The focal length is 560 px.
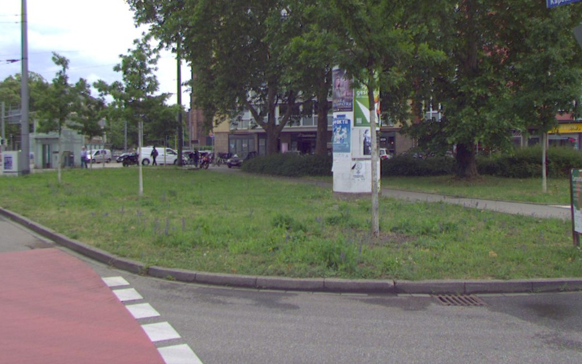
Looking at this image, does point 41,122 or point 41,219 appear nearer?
point 41,219

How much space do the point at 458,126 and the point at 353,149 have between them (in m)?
7.75

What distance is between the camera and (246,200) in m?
16.9

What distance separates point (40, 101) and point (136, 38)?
959cm

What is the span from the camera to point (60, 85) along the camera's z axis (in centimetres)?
2413

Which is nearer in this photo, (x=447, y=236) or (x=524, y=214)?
(x=447, y=236)

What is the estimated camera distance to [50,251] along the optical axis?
860 cm

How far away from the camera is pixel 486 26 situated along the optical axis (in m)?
23.3

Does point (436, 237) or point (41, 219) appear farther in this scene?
point (41, 219)

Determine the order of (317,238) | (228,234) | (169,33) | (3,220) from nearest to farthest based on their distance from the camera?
(317,238)
(228,234)
(3,220)
(169,33)

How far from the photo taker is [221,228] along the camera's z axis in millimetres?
9374

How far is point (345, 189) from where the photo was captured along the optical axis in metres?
15.9

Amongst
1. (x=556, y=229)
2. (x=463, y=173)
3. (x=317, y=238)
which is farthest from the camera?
(x=463, y=173)

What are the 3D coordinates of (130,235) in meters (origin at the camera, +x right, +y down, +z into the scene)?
(-2.69, 0.84, 9.35)

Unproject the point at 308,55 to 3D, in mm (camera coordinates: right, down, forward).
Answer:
(296, -2069, 9439)

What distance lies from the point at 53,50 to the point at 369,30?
19.6 meters

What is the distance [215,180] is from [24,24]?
45.2 ft

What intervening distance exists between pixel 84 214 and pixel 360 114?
7.71 metres

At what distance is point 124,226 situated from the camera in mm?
10461

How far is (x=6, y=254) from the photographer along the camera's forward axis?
27.1 ft

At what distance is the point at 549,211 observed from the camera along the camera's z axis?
1357 cm

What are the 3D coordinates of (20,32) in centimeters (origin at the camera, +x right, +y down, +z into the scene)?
(-1482, -789, 2986)

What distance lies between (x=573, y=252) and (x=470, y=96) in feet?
51.9
